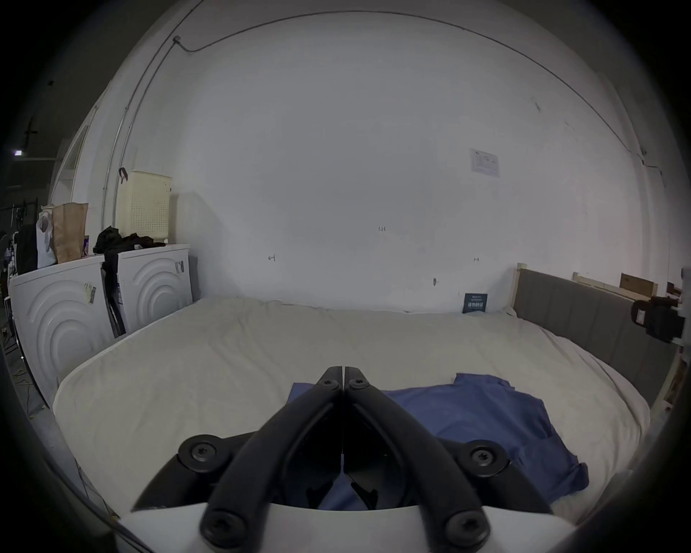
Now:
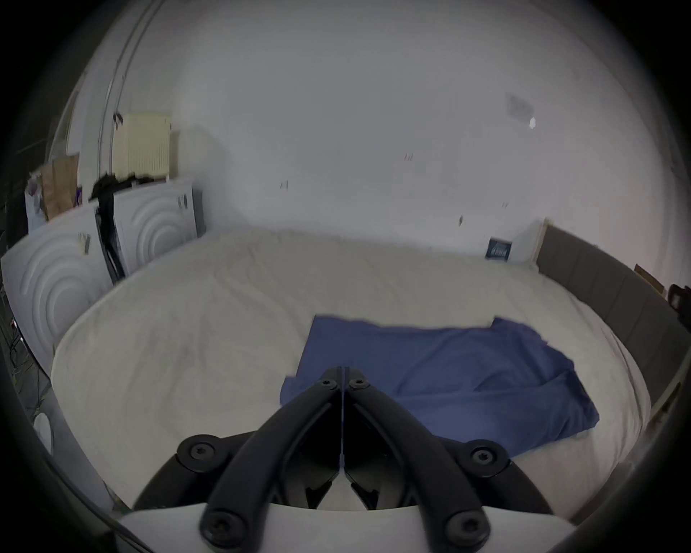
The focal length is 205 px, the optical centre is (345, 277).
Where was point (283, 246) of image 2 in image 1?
[270, 317]
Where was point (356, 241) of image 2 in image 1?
[336, 311]
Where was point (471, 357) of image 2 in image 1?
[429, 413]
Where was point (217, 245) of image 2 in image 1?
[211, 313]
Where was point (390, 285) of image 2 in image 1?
[362, 353]
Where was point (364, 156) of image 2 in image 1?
[342, 231]
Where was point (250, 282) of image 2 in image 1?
[240, 351]
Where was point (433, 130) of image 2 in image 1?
[403, 201]
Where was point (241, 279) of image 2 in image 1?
[233, 349]
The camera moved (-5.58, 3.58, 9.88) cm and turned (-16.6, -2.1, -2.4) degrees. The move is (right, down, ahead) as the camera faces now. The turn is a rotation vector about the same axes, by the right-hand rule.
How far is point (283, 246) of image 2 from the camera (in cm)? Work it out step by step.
Match in image 1: (270, 317)
Lens distortion: small
With the camera's turn undone = (270, 317) rotated by (16.6, 2.1, 2.4) degrees = (279, 254)
Shift in y = 254 - 246 = 8 px, too small to triangulate
Depth ≈ 80.4 cm
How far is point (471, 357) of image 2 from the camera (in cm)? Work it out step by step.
Match in image 1: (429, 413)
Lens distortion: too large to triangulate
Depth ≈ 34.0 cm
